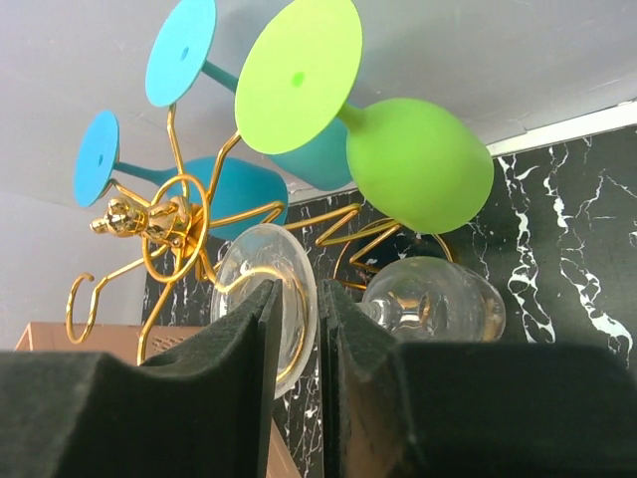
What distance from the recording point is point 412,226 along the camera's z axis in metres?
0.278

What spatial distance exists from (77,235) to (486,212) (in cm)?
73.0

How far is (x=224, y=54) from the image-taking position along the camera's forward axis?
0.333 m

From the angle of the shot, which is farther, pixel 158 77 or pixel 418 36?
pixel 418 36

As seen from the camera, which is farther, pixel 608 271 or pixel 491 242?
pixel 491 242

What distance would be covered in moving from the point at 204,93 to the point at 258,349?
35.4cm

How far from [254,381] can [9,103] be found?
1.624 feet

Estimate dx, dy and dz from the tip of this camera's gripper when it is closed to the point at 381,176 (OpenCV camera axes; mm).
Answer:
(45, -56, 82)

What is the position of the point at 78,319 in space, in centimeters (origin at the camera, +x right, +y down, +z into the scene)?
(-45.9, 14.5, 73.8)

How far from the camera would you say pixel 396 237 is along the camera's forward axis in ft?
1.476

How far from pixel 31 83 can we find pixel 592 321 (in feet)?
1.875

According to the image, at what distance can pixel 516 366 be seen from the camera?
0.033 m

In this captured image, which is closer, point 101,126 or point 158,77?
point 158,77

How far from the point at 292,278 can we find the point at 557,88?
0.343 meters

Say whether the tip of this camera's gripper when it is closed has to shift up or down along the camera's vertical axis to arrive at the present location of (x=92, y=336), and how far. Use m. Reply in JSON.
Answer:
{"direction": "down", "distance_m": 0.092}

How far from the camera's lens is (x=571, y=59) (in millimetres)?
318

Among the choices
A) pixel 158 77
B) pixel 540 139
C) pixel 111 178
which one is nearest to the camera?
pixel 158 77

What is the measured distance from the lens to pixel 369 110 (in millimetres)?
216

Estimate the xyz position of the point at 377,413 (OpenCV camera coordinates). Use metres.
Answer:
(0.007, 0.020, 0.045)

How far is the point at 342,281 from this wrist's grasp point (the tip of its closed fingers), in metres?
0.335

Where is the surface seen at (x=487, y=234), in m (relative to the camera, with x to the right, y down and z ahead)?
(0.174, -0.009, 0.405)

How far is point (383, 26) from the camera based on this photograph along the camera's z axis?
0.968 feet

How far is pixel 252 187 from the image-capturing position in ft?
1.171

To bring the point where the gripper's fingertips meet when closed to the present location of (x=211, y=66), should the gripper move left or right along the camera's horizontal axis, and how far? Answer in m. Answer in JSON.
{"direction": "left", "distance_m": 0.063}

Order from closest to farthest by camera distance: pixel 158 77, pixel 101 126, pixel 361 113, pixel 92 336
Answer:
pixel 361 113, pixel 158 77, pixel 101 126, pixel 92 336

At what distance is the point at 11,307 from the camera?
0.661 meters

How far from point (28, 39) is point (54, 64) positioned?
0.030 meters
